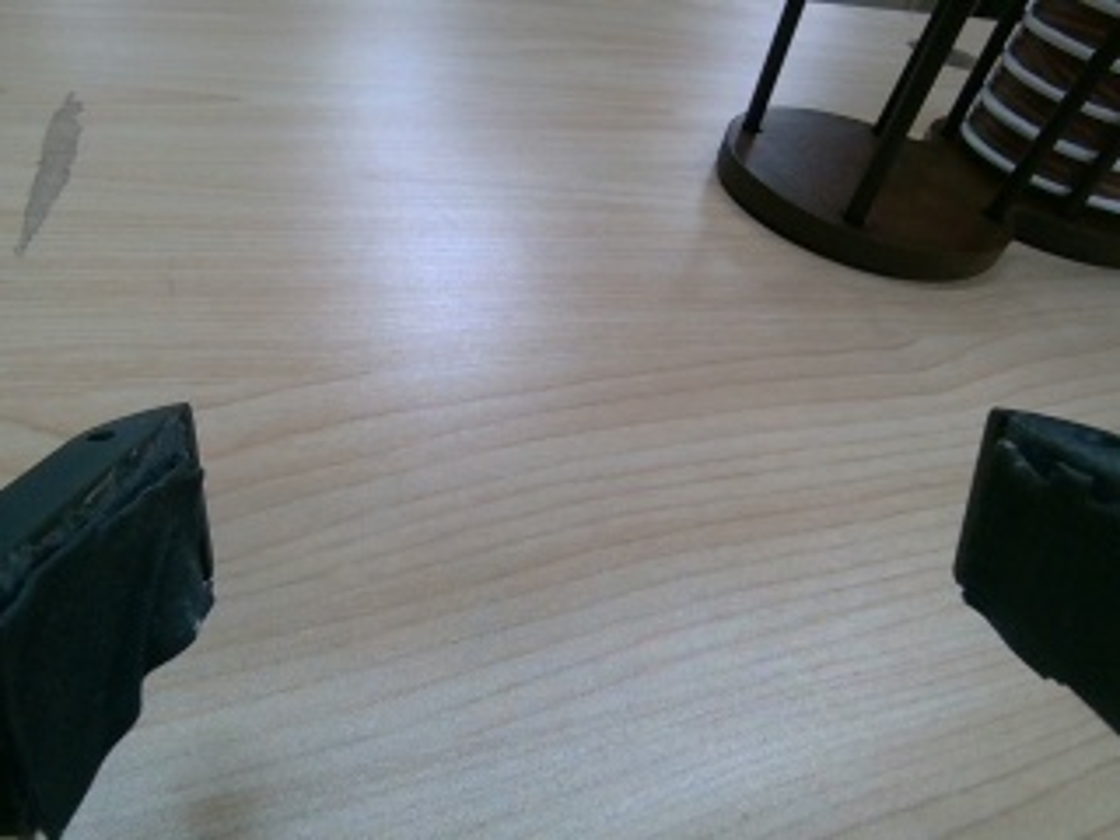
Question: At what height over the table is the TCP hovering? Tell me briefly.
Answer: The tool tip's height over the table is 0.038 metres.

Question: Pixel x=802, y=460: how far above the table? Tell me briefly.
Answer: Measured up from the table, pixel x=802, y=460 is at 0.000 metres.

